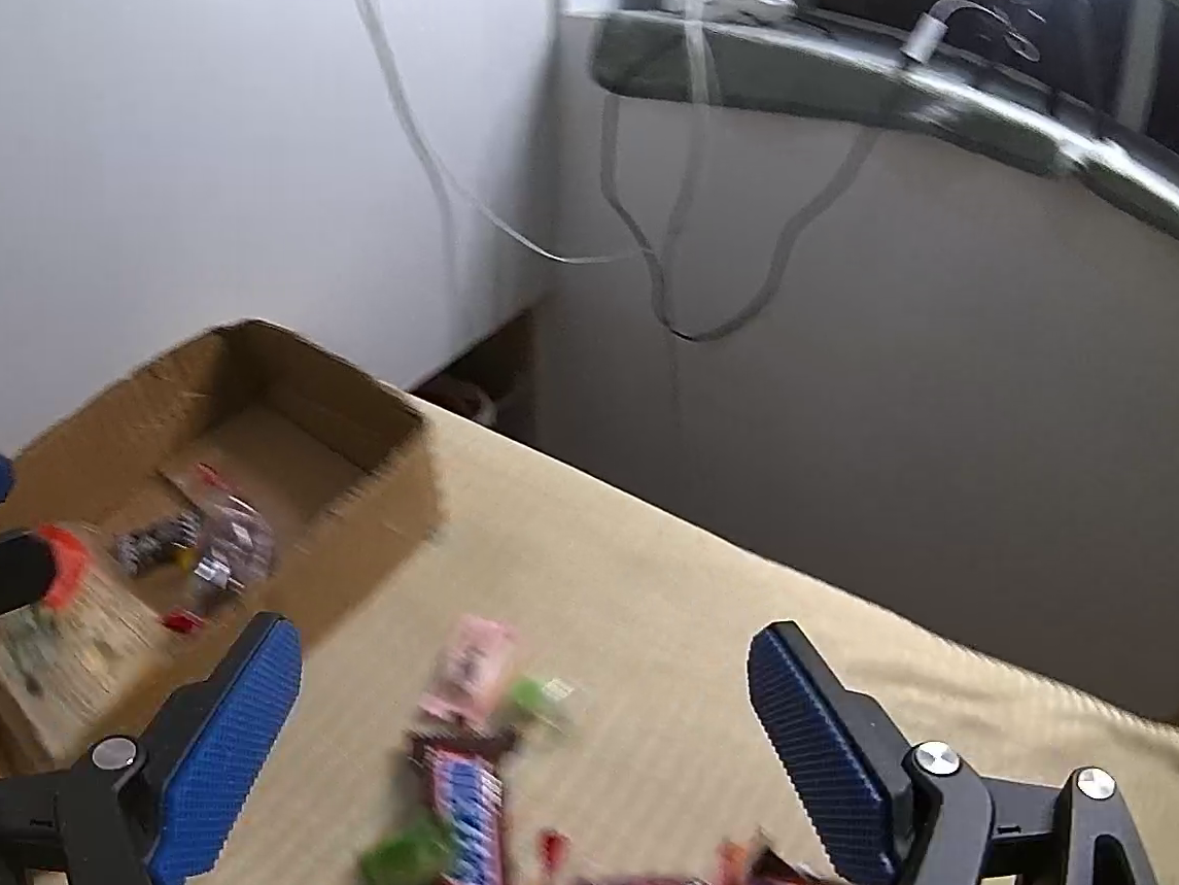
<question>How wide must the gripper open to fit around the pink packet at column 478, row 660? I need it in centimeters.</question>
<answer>2.9 cm</answer>
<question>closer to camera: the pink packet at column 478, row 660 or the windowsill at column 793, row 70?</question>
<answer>The pink packet</answer>
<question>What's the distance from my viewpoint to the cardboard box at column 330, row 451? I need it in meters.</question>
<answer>0.333 m</answer>
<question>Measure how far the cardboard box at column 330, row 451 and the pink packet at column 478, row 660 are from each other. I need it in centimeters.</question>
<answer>15.0 cm</answer>
